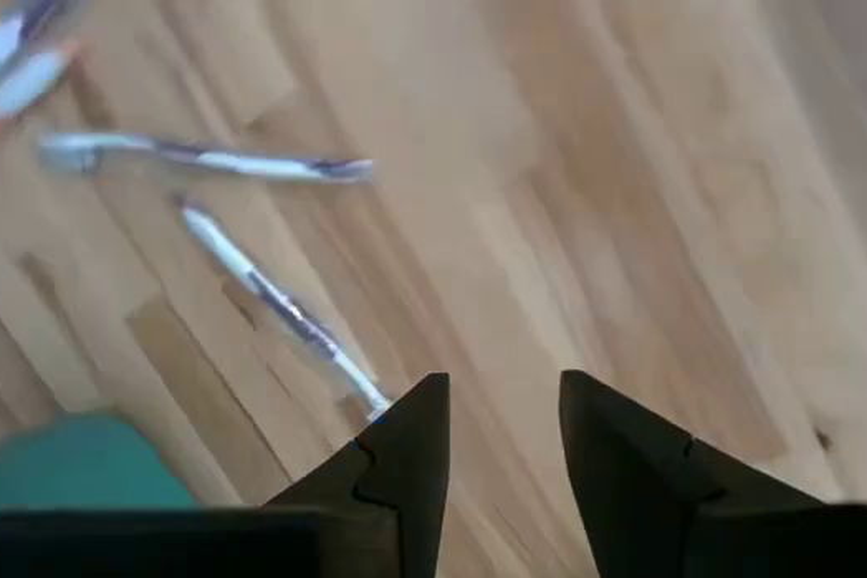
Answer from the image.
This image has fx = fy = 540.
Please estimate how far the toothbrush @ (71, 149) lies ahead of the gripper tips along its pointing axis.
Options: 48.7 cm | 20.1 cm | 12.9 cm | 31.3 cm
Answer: 20.1 cm
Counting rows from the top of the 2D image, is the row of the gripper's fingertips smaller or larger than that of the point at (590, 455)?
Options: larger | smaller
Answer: smaller
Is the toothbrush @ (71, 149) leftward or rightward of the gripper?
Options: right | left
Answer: left
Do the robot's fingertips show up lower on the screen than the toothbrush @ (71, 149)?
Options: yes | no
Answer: yes
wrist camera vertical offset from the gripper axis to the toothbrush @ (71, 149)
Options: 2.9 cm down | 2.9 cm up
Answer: 2.9 cm up
